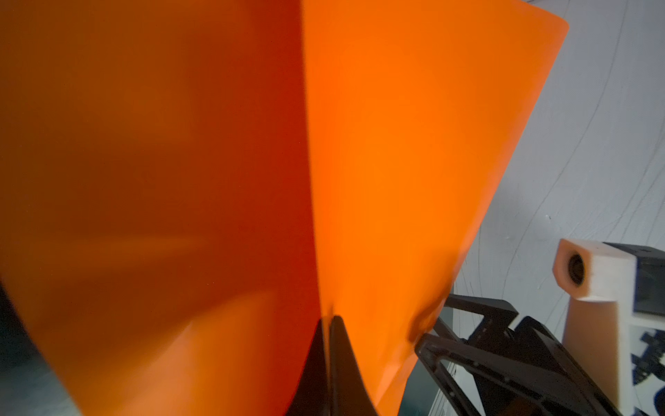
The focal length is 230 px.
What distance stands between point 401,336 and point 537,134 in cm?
47.3

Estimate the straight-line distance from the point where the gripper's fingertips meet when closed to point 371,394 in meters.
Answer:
0.100

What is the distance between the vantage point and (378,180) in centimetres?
8.7

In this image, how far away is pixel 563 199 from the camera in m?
0.418

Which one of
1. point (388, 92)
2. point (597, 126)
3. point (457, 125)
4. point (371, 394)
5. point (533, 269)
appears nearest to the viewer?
point (388, 92)

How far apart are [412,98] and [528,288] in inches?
22.41

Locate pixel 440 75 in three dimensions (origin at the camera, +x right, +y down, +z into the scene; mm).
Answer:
(41, -43, 86)

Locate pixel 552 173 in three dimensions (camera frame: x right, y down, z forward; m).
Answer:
(0.407, -0.046, 0.423)

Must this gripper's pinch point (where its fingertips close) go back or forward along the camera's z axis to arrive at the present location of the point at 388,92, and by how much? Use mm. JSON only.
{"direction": "back", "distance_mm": 20}

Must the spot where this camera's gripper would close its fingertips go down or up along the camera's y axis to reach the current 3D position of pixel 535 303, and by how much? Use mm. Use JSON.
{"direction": "down", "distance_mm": 138}

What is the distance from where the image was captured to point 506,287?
19.23 inches

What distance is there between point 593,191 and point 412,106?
522mm

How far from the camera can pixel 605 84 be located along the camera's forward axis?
1.221 ft

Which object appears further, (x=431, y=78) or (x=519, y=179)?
(x=519, y=179)

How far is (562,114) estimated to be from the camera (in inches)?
15.96

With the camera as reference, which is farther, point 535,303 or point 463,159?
point 535,303

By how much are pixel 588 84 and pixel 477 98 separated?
47.8 cm

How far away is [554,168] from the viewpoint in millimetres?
420

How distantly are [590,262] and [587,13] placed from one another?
1.571 ft

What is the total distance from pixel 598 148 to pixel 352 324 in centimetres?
52.7

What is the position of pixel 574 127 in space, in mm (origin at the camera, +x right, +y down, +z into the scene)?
(421, -118, 399)

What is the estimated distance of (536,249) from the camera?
0.450 metres

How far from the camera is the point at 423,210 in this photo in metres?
0.111

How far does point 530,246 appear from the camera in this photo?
456 millimetres

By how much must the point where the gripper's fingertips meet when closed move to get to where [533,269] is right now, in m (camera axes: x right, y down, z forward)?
(0.403, 0.074, 0.362)

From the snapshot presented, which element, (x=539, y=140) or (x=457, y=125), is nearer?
(x=457, y=125)

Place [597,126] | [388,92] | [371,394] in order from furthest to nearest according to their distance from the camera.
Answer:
[597,126]
[371,394]
[388,92]
